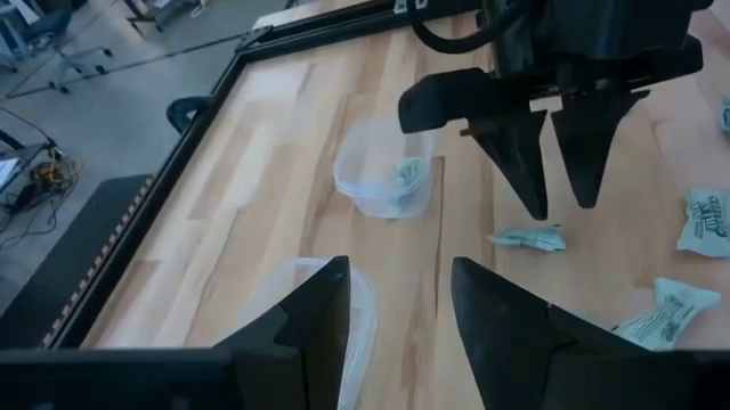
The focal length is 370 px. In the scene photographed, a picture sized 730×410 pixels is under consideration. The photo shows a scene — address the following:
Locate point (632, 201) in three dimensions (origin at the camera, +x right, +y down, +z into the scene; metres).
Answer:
(0.201, -0.006, 0.278)

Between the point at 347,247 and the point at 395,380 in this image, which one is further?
the point at 347,247

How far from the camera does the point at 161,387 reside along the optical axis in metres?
0.036

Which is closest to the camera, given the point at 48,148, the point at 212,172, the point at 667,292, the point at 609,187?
the point at 667,292

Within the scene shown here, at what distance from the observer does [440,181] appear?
1.147ft

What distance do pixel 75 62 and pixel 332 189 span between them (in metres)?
4.374

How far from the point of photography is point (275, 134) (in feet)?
1.592

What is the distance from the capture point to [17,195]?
253.5 centimetres

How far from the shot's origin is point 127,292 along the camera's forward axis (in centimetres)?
39.4

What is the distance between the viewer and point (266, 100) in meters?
0.546

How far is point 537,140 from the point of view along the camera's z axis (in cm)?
22.0

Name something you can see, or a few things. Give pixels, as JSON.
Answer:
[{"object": "round plastic tubs", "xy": [388, 183]}]

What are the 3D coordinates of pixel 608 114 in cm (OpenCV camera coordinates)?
(14.7, -5.8, 22.4)

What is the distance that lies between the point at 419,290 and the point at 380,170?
5.59 inches

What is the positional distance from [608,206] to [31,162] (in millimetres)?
3637

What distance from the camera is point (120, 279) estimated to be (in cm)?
40.9

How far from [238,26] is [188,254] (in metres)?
3.191

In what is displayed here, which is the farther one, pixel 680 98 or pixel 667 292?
pixel 680 98
